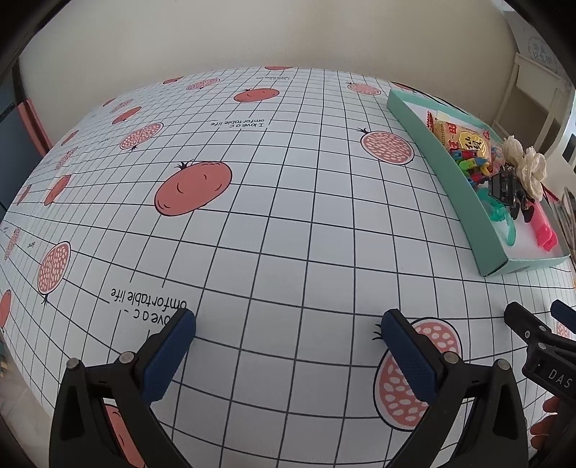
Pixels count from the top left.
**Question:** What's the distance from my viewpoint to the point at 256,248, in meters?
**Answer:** 0.137 m

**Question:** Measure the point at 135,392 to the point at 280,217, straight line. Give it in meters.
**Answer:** 0.130 m

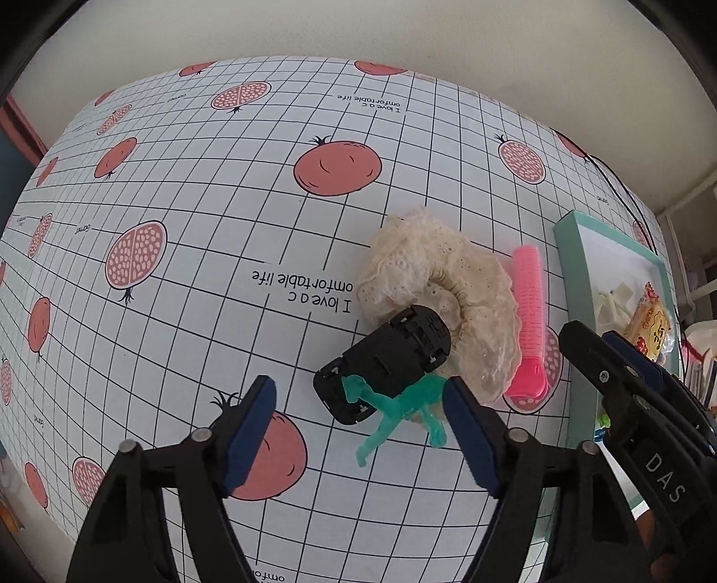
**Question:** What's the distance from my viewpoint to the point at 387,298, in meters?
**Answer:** 0.138 m

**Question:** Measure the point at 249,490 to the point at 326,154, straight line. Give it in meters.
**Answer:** 0.254 m

